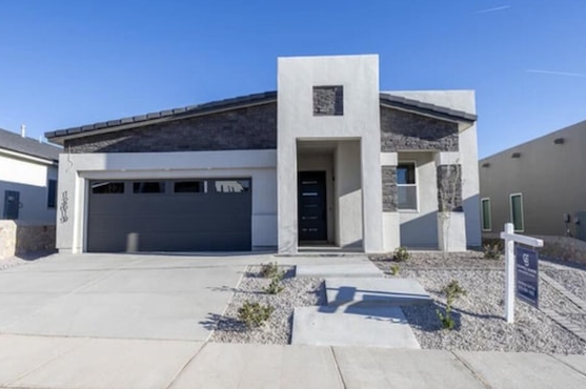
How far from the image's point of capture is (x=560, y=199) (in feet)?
46.8

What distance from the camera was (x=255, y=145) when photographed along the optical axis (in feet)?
37.6

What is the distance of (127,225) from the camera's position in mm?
11516

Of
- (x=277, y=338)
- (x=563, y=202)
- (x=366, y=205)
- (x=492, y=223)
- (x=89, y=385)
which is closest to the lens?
(x=89, y=385)

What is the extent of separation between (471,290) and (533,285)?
1.40 metres

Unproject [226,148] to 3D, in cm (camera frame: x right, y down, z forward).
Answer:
(-210, -145, 1147)

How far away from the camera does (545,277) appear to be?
743 cm

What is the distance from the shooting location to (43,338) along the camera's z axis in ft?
16.8

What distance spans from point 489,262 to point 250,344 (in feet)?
20.8

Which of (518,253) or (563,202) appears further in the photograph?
(563,202)

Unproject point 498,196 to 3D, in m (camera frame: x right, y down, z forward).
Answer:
(10.51, 0.08, 18.58)

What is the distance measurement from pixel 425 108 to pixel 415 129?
68 cm

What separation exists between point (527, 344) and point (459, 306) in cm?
118

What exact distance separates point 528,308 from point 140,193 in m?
10.5

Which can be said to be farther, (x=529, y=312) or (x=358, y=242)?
(x=358, y=242)

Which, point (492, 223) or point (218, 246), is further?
point (492, 223)

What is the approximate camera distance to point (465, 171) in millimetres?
12714

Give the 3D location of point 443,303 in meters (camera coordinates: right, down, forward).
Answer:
(2.54, 1.83, 6.13)

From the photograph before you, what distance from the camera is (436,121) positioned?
11.1 m

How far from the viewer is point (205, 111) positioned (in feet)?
37.3

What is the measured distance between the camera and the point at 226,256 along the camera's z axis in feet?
33.6

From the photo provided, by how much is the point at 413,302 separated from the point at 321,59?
7228 mm

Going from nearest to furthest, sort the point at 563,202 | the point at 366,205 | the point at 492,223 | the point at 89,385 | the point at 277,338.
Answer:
1. the point at 89,385
2. the point at 277,338
3. the point at 366,205
4. the point at 563,202
5. the point at 492,223
